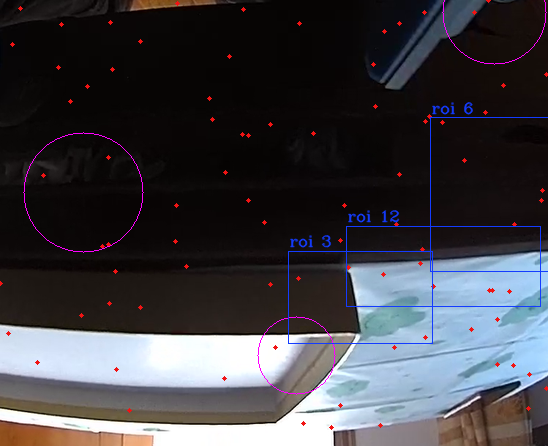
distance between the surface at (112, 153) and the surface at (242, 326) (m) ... 0.111
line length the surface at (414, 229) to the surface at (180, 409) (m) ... 0.291
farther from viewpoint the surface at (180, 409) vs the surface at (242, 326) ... surface at (180, 409)
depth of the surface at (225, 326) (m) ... 0.177
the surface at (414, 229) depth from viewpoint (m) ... 0.205
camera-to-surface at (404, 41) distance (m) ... 0.095
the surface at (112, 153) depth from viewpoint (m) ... 0.215
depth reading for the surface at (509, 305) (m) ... 0.268
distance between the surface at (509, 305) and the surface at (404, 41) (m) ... 0.237
